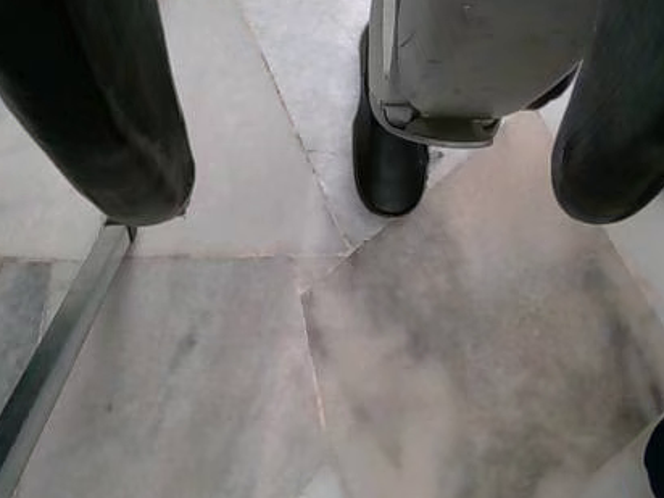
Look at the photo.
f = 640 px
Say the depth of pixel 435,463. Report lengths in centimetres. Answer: 60.7 cm
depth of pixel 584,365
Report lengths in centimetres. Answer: 61.0 cm
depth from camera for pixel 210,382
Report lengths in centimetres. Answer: 61.5 cm
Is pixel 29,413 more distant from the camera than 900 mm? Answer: no
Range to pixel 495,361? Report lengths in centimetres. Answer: 61.3 cm
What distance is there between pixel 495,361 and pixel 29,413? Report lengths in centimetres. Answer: 39.9 cm
